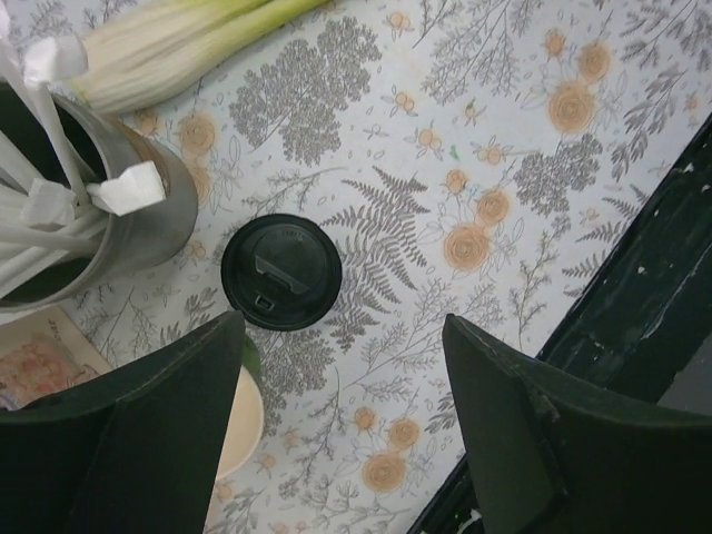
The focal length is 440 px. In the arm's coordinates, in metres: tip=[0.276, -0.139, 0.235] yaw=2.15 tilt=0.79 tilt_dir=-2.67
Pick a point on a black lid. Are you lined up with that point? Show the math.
Black lid: at (280, 269)
Spot straight below the gripper: (319, 269)
Gap right in the picture: about -0.030 m
Gap up in the picture: about -0.001 m
Picture right, in the arm's axes = (cos(yaw), sin(yaw)) = (cos(2.15), sin(2.15)) = (-0.547, 0.837)
Picture up, in the arm's axes = (-sin(yaw), cos(yaw)) = (-0.837, -0.547)
Move = gap right * picture right + gap up * picture up = -0.030 * (-0.547, 0.837) + (-0.001) * (-0.837, -0.547) = (0.017, -0.025) m
Target = tip + move = (0.276, -0.139) + (0.017, -0.025) = (0.293, -0.164) m
Length of the move = sqrt(0.017^2 + (-0.025)^2) = 0.030 m
Lined up (within 0.02 m)? 0.030 >= 0.02, so no
